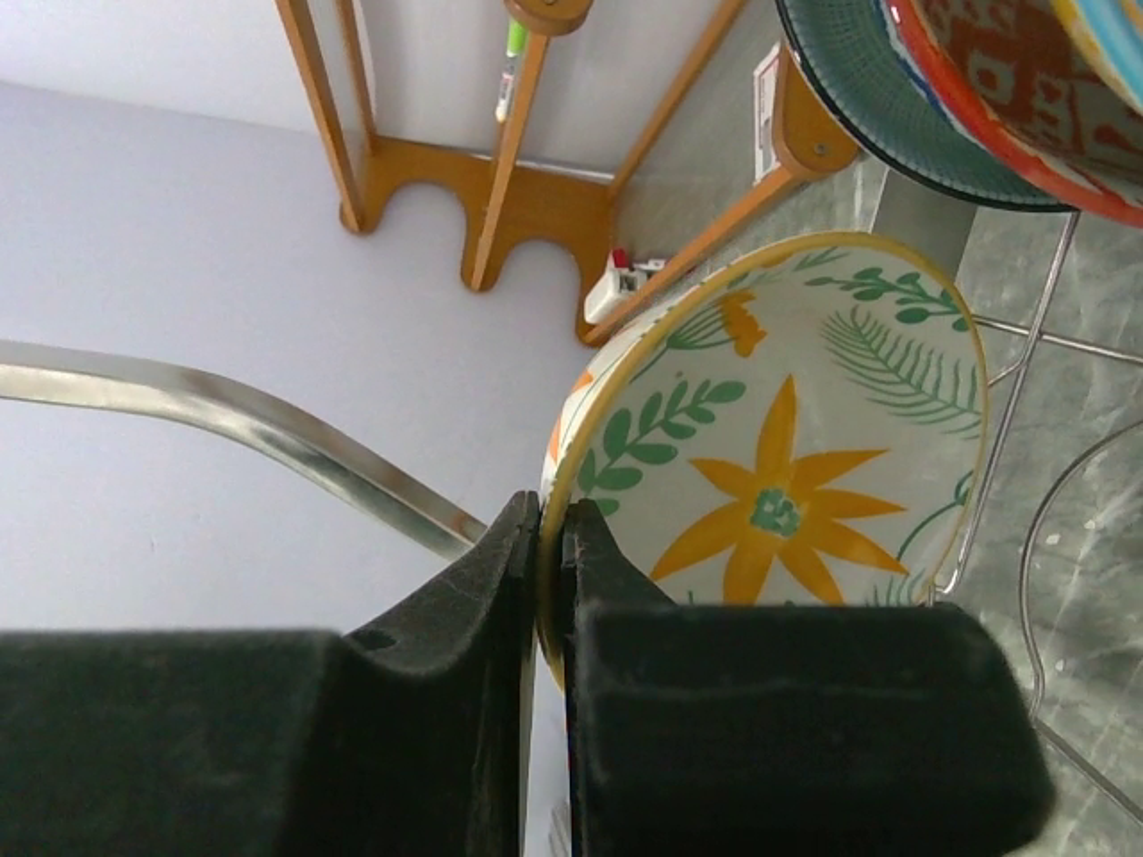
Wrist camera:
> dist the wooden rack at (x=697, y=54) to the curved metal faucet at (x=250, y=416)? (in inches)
19.8 inches
